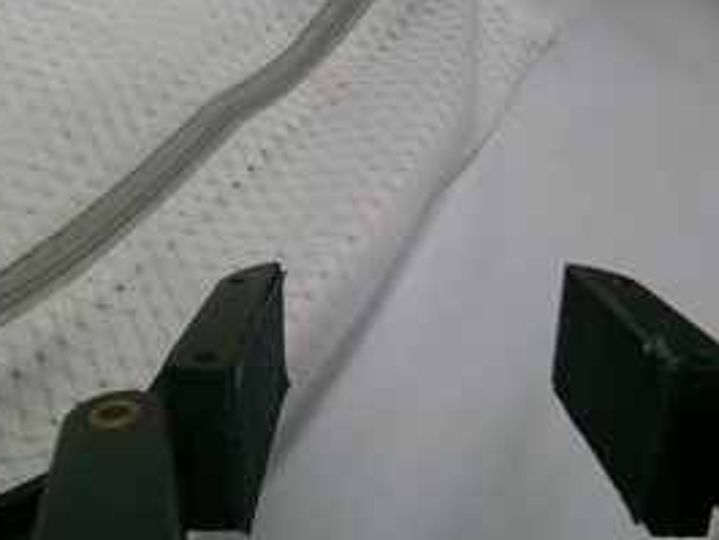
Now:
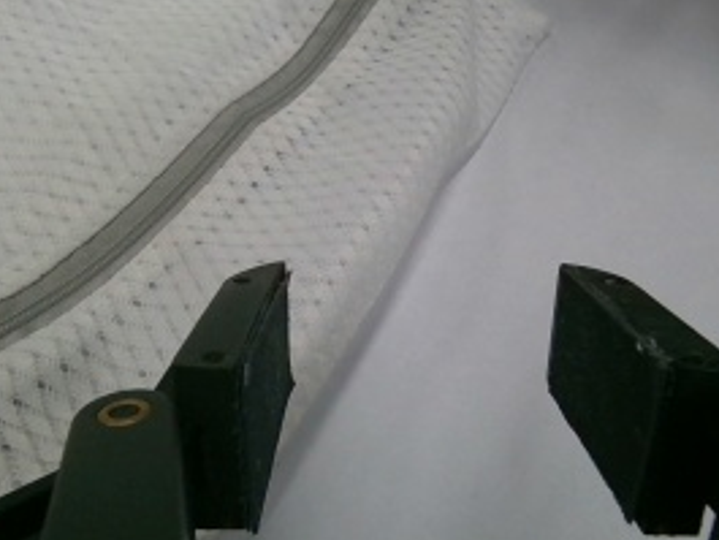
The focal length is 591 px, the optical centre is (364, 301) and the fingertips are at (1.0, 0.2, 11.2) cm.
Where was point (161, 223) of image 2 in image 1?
[134, 221]
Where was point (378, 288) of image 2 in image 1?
[363, 301]
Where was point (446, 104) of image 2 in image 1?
[444, 110]
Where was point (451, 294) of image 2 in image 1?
[439, 310]
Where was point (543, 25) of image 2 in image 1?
[550, 32]
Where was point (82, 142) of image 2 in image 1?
[55, 129]
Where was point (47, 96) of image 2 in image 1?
[20, 77]
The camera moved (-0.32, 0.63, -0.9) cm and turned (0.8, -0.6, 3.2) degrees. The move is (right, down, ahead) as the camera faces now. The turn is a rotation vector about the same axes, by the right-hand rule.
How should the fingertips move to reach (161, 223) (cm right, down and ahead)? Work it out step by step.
Match in image 1: (134, 221)
Lens distortion: small
Corrected for the turn = (134, 221) rotated by (-0.8, 0.6, -3.2) degrees = (138, 242)
Shift in x = 138 - 161 = -23 px
Pixels from centre = 138 - 364 = -226 px
Depth = (focal length · move right - pixels from centre · move ahead) / shift = (591 · (-0.32) - (-226) · (-0.9)) / (-23) = (-189.12 - 203.4) / (-23) = -392.52 / (-23) = 17.1 cm
Right of the camera = (x - centre x) · depth / focal length = (161 - 364) · 17.1 / 591 = -5.9 cm
Down from the camera = (y - centre y) · depth / focal length = (223 - 301) · 17.1 / 591 = -2.3 cm
Offset = (right, down, depth) - fingertips = (-5.9, -2.3, 17.1) - (1.0, 0.2, 11.2) = (-6.9, -2.5, 5.9) cm
Between the fingers? no
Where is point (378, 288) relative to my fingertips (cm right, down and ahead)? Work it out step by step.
Match in image 1: (363, 301)
Lens distortion: small
Corrected for the turn = (363, 301) rotated by (-0.8, 0.6, -3.2) degrees = (369, 309)
Shift in y = 309 - 288 = 21 px
Pixels from centre = 309 - 301 = 8 px
Depth = (focal length · move down - pixels from centre · move ahead) / shift = (591 · 0.63 - 8 · (-0.9)) / 21 = (372.33 - (-7.2)) / 21 = 379.53 / 21 = 18.1 cm
Right of the camera = (x - centre x) · depth / focal length = (378 - 364) · 18.1 / 591 = 0.4 cm
Down from the camera = (y - centre y) · depth / focal length = (288 - 301) · 18.1 / 591 = -0.4 cm
Offset = (right, down, depth) - fingertips = (0.4, -0.4, 18.1) - (1.0, 0.2, 11.2) = (-0.6, -0.6, 6.9) cm
Between the fingers? no
